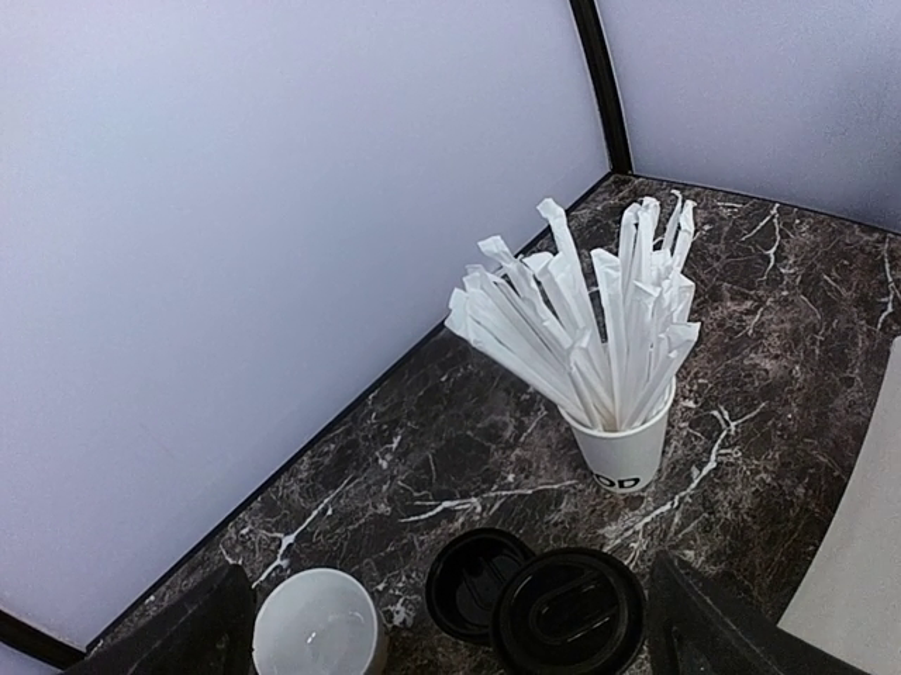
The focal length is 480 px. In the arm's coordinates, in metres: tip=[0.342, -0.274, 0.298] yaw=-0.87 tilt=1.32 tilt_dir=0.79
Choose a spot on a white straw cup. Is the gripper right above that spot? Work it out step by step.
White straw cup: at (621, 457)
Spot straight below the gripper: below the picture
Error right in the picture ~ 0.061 m
Error up in the picture ~ 0.159 m
Picture right, in the arm's axes = (cos(yaw), sin(yaw)) = (cos(-0.87), sin(-0.87)) = (0.645, -0.764)
Picture up, in the arm's axes = (-sin(yaw), cos(yaw)) = (0.764, 0.645)
Move = error right * picture right + error up * picture up = 0.061 * (0.645, -0.764) + 0.159 * (0.764, 0.645) = (0.161, 0.056) m
Target = tip + move = (0.342, -0.274) + (0.161, 0.056) = (0.503, -0.218) m
Length of the move = sqrt(0.161**2 + 0.056**2) = 0.170 m
Lined up (within 0.02 m)? 0.170 >= 0.02, so no
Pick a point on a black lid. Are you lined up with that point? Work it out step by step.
Black lid: at (473, 568)
Spot straight below the gripper: below the picture
Error right in the picture ~ -0.067 m
Error up in the picture ~ 0.117 m
Picture right, in the arm's axes = (cos(yaw), sin(yaw)) = (cos(-0.87), sin(-0.87)) = (0.645, -0.764)
Picture up, in the arm's axes = (-sin(yaw), cos(yaw)) = (0.764, 0.645)
Move = error right * picture right + error up * picture up = -0.067 * (0.645, -0.764) + 0.117 * (0.764, 0.645) = (0.046, 0.127) m
Target = tip + move = (0.342, -0.274) + (0.046, 0.127) = (0.388, -0.147) m
Length of the move = sqrt(0.046**2 + 0.127**2) = 0.135 m
Lined up (within 0.02 m)? 0.135 >= 0.02, so no
